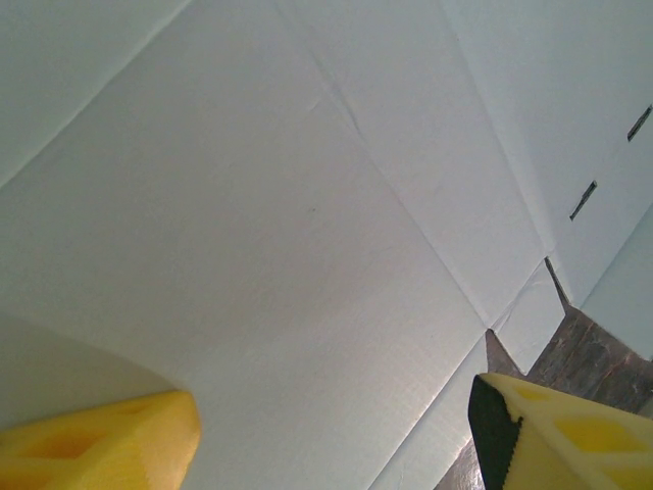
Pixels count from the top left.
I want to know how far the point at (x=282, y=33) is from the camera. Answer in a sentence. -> I'd estimate 7.9 centimeters.
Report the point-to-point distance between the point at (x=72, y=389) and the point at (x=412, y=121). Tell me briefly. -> About 9.7 centimeters.
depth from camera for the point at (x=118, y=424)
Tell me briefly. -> About 7.1 centimeters from the camera.
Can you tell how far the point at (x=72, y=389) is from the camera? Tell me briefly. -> Approximately 7.8 centimeters.
